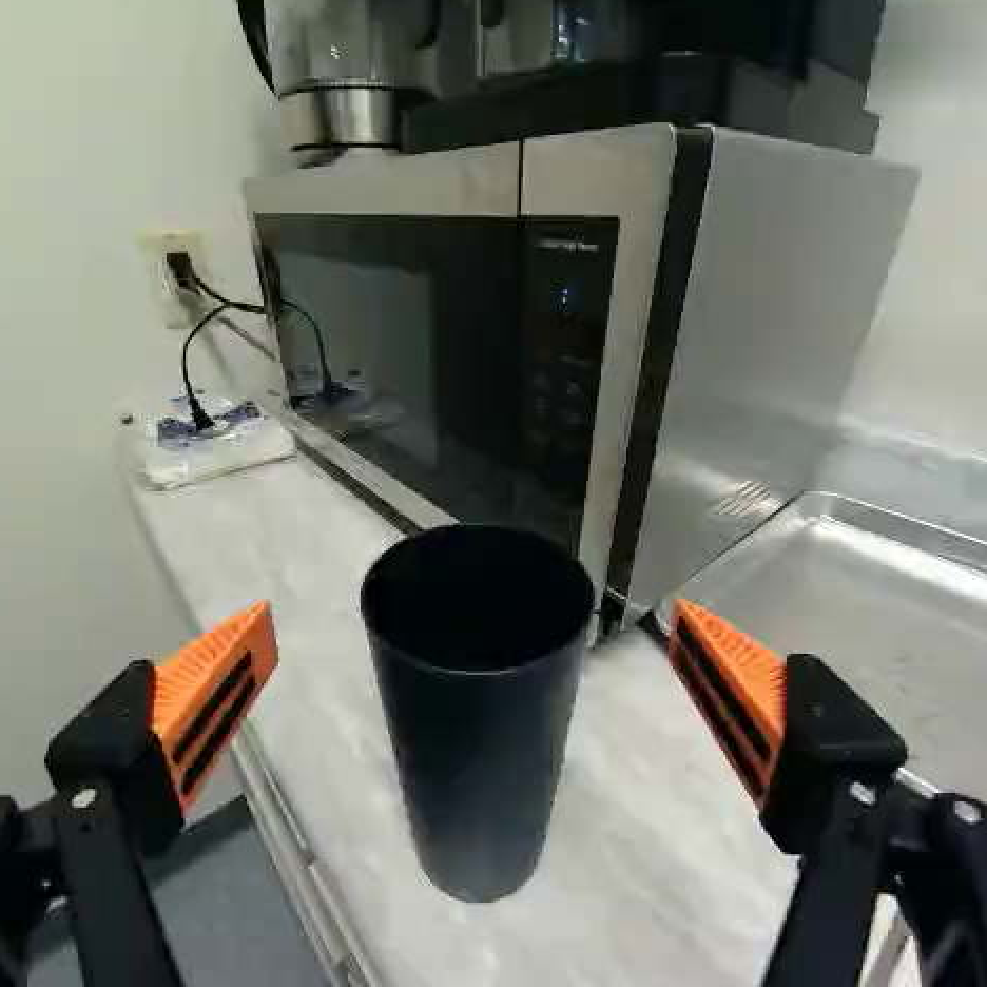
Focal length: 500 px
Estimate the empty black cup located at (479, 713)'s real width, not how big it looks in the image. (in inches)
2.7 in

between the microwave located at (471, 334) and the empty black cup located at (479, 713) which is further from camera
The microwave

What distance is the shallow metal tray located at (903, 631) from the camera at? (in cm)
39.4 cm

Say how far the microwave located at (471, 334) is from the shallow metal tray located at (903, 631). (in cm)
41.0 cm

